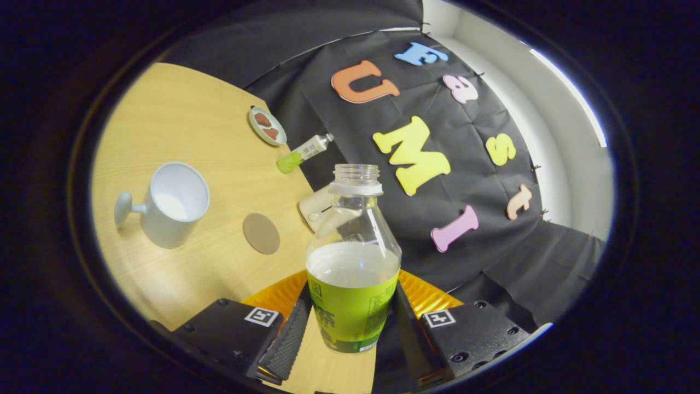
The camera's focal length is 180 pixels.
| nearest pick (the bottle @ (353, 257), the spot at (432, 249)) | The bottle @ (353, 257) |
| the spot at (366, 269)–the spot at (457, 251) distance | 949mm |
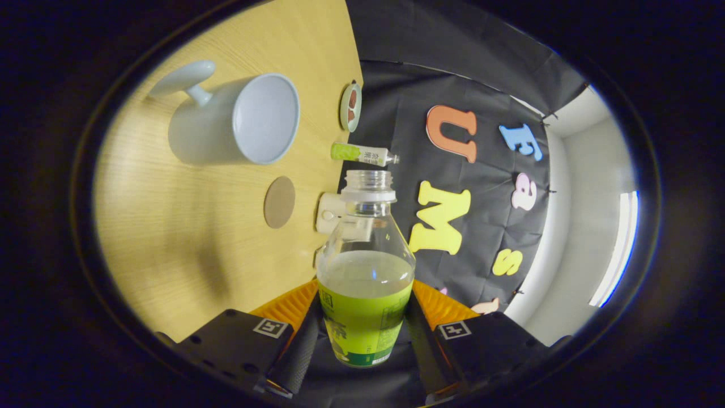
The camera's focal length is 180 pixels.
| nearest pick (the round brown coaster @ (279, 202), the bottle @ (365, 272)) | The bottle |
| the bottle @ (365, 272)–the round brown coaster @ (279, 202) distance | 297mm |
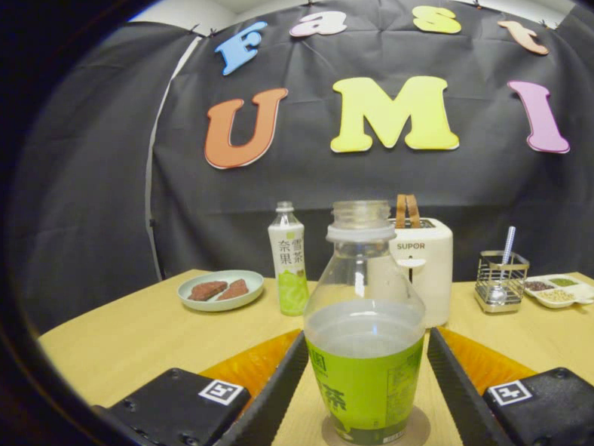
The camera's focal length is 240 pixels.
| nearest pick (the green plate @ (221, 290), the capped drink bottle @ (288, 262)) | The capped drink bottle |
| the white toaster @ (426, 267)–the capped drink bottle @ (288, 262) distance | 216mm |
